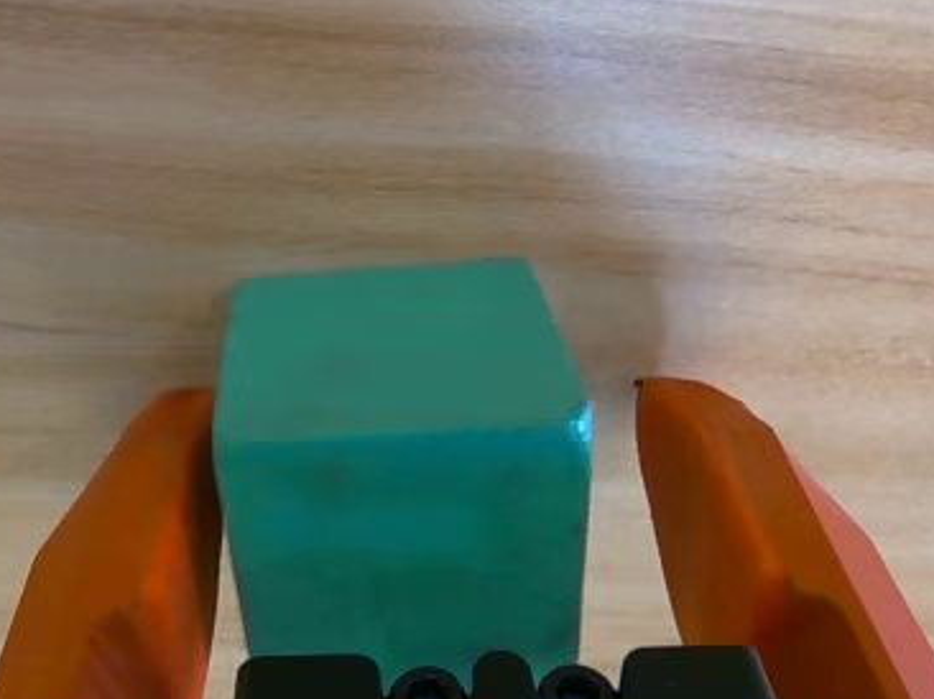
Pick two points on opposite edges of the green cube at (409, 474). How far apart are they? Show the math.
Real span: about 3.8 cm
Edge pixels: (219, 488), (591, 462)
Apparent span = sqrt((591 - 219)^2 + (488 - 462)^2) = 373 px
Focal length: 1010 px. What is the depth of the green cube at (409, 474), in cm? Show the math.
Depth = focal length * real span / apparent span = 1010 * 3.8 / 373 = 10.3 cm
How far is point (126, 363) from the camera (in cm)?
14.4
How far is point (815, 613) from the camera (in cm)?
9.6
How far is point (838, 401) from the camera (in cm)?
15.4
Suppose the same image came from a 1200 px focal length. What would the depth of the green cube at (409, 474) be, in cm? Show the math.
Depth = focal length * real span / apparent span = 1200 * 3.8 / 373 = 12.2 cm
